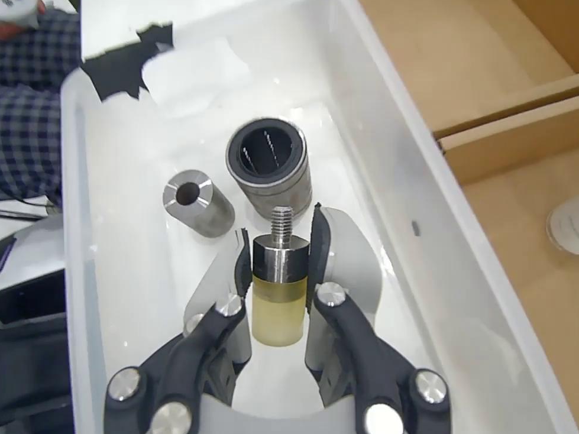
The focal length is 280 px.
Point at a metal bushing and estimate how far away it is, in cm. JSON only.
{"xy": [267, 154], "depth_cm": 20.6}
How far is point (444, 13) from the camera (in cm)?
26.5
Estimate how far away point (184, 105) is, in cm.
22.4
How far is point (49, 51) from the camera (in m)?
0.433
